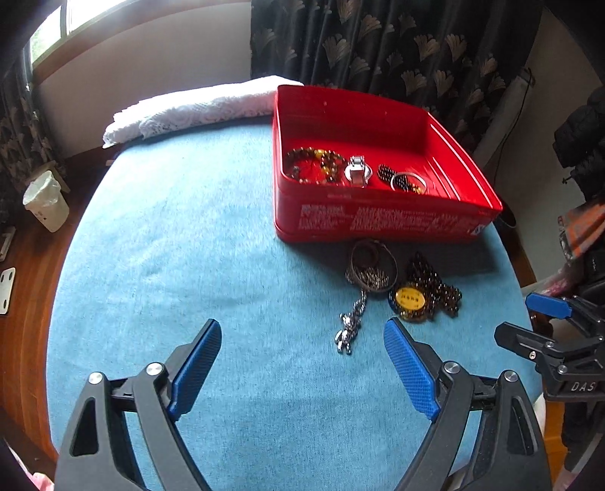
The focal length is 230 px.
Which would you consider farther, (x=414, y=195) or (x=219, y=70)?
(x=219, y=70)

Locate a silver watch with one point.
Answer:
[357,174]

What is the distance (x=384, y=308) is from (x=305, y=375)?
0.084 metres

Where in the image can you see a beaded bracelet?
(313, 166)

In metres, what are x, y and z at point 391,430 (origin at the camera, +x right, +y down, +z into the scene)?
(0.066, 0.128, 0.127)

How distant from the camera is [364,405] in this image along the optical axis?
0.137m

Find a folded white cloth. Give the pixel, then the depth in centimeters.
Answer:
(200, 107), 26.6 centimeters

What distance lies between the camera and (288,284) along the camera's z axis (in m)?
0.181

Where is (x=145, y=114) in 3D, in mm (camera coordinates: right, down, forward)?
(-245, -223, 248)

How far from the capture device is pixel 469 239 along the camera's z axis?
0.223 m

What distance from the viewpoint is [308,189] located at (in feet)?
0.490

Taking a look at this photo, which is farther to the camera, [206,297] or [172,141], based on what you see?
[172,141]

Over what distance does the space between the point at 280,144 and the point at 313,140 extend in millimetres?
148

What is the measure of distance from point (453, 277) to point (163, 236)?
0.956 feet

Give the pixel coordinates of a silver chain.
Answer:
[349,326]

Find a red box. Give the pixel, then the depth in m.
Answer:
(382, 221), 0.185 m

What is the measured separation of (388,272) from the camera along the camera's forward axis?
197 mm

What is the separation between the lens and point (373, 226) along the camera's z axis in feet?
0.624

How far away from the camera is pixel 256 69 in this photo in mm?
649

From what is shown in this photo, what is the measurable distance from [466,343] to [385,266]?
0.114 m

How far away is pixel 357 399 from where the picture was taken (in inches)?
5.50

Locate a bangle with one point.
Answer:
(407,181)

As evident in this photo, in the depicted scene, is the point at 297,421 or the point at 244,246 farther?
the point at 244,246
